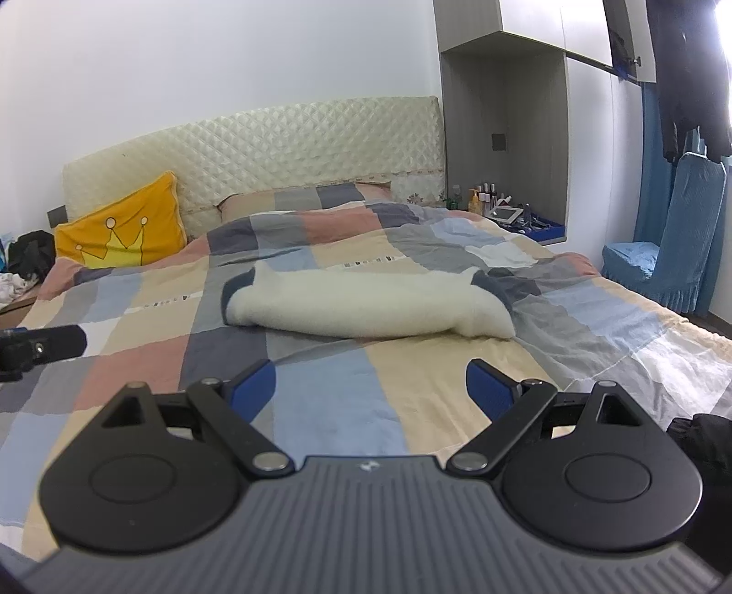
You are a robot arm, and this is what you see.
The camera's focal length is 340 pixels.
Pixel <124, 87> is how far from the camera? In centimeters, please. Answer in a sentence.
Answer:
Pixel <124, 87> sits 102.8 centimeters from the camera.
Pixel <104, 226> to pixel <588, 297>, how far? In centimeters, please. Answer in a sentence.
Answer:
The distance from pixel <104, 226> to pixel <588, 297> is 157.7 centimeters.
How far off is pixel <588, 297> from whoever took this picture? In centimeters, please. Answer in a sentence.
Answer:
The range from the camera to pixel <588, 297> is 57.7 centimeters.
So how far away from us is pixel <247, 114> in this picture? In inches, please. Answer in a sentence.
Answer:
Pixel <247, 114> is at a depth of 47.2 inches.
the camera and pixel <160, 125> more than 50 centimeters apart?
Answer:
yep
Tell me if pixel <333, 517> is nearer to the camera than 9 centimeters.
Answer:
yep
